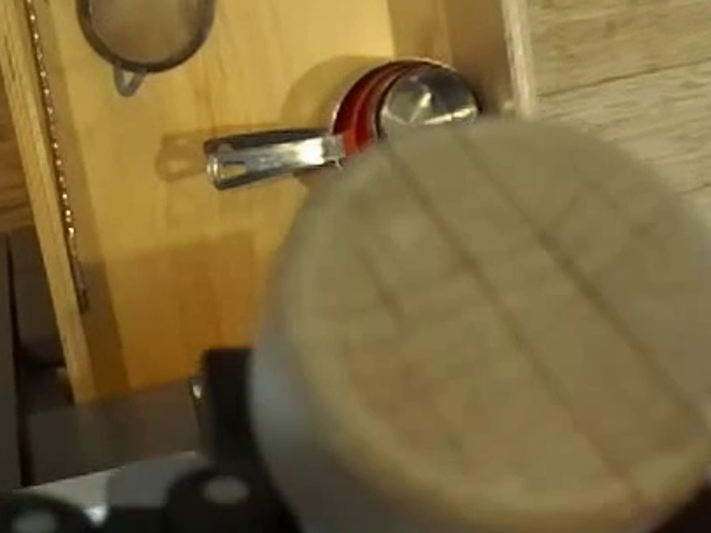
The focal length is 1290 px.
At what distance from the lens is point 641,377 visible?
117 millimetres

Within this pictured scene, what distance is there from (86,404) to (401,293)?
1.694 ft

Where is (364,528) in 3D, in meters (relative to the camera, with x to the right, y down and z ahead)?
(0.001, 0.023, 0.116)

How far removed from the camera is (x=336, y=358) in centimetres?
11.4

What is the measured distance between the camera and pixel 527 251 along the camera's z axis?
122 millimetres

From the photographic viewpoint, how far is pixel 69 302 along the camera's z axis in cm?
67.2

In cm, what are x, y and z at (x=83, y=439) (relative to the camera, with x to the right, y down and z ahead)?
(-11.9, 7.6, 55.1)

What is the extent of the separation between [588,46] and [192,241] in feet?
2.719

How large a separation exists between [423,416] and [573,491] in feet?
0.044

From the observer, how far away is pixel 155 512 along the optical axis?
128 mm

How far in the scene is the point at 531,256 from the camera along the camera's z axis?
0.122 meters

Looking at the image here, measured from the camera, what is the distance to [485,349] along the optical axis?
116 millimetres

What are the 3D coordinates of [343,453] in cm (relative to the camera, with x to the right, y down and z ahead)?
(-0.1, 1.6, 11.1)

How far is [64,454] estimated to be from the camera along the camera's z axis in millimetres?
530

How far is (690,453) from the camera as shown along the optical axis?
114 mm

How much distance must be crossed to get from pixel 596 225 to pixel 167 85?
0.629 m

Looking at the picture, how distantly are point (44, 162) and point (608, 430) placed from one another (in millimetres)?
559
